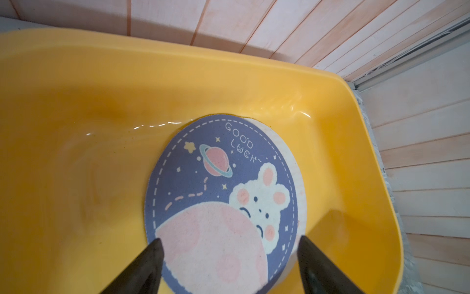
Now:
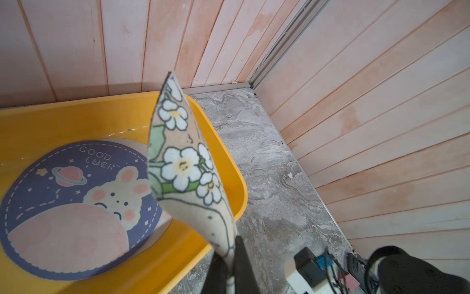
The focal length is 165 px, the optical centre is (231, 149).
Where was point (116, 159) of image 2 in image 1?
[257, 150]
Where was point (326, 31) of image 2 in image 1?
out of view
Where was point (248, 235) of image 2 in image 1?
hidden
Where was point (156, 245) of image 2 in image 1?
[288, 280]
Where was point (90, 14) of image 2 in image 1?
out of view
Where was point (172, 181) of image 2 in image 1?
moved
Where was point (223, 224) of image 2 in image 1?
moved
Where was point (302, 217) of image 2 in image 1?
hidden
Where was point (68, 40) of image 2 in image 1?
out of view
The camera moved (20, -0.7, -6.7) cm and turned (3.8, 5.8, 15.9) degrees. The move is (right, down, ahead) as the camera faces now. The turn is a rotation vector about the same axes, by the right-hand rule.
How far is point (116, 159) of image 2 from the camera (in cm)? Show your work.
Match in image 1: (257, 150)
Lens distortion: small
Corrected for the turn = (257, 150) rotated by (-3.8, -5.8, -15.9) degrees = (241, 156)
Shift in x = 241 - 116 = 125 px
Pixels from centre = 241 - 231 = 10 px
Depth = (focal length × move right - pixels from centre × move ahead) / shift = (165 × 20 - 10 × (-6.7)) / 125 = (3300 - (-67)) / 125 = 3367 / 125 = 26.9 cm
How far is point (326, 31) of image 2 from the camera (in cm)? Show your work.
Match in image 1: out of view, so can't triangulate
Depth by eye ≈ 46.2 cm
